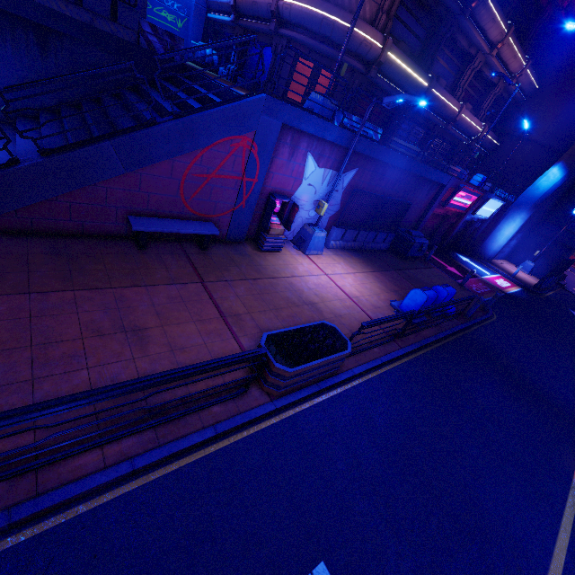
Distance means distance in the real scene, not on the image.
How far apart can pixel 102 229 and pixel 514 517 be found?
11618mm

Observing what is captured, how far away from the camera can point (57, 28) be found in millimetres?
9312

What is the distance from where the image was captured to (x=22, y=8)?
8.70m

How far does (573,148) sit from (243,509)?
31.9 m

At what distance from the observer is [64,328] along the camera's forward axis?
17.4ft

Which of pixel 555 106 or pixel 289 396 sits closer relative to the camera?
pixel 289 396

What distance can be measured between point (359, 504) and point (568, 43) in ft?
122

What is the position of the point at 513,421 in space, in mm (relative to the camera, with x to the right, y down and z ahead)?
(6527, 3880, 8305)

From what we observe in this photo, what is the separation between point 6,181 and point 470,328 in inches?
623

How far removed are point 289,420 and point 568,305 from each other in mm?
28847

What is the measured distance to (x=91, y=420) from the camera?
168 inches

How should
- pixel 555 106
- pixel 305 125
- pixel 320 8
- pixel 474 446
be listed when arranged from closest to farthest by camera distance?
pixel 474 446, pixel 305 125, pixel 320 8, pixel 555 106

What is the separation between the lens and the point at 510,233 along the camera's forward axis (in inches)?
913

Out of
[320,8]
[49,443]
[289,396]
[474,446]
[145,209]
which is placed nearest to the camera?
[49,443]

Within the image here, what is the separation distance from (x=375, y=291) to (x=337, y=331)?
5160 mm

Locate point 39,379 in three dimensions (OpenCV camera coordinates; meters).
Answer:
(-3.85, 1.43, 4.45)

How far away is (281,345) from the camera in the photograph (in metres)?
5.98

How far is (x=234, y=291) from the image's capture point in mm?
8094

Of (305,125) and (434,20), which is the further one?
(434,20)

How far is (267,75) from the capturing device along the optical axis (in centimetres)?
1681

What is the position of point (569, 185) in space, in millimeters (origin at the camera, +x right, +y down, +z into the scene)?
(23865, -8640, 24359)

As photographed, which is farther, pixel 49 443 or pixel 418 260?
pixel 418 260

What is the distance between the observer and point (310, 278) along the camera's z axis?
10.4 metres
